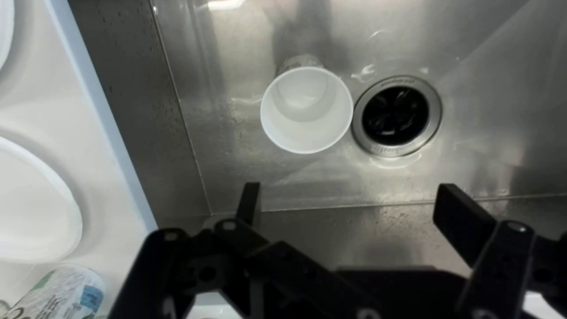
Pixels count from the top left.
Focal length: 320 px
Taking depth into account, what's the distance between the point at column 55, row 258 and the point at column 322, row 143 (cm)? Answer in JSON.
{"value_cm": 29}

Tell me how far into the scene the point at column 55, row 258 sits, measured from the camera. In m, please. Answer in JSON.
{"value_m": 0.32}

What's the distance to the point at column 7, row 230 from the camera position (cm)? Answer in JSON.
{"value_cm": 32}

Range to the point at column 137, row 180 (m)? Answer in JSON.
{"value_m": 0.30}

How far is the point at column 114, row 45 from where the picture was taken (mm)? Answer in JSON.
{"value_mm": 287}

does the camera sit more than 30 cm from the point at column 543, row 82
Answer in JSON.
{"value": true}

